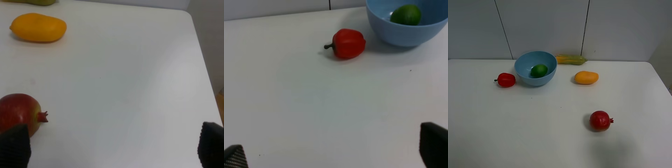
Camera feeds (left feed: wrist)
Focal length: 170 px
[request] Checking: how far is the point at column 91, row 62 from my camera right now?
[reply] 385 mm
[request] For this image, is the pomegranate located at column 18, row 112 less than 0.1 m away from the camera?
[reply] no
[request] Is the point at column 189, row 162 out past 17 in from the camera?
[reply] no
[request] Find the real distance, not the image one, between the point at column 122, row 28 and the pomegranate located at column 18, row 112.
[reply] 328 mm
